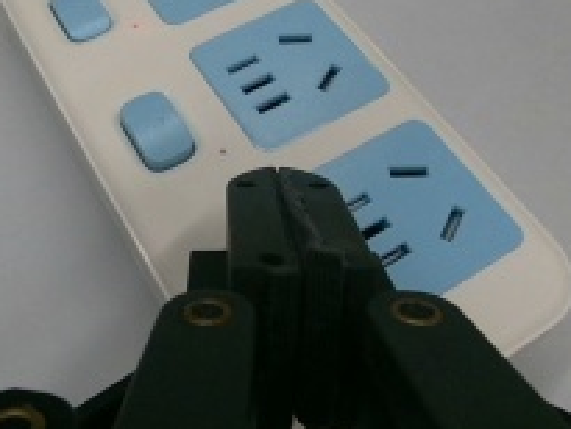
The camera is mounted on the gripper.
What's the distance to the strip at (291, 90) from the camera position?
About 0.133 m.
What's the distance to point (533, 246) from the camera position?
About 0.119 m.
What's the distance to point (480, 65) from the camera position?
About 0.177 m.
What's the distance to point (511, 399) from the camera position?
About 0.062 m.
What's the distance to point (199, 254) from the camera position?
About 0.089 m.
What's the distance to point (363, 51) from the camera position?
About 0.141 m.
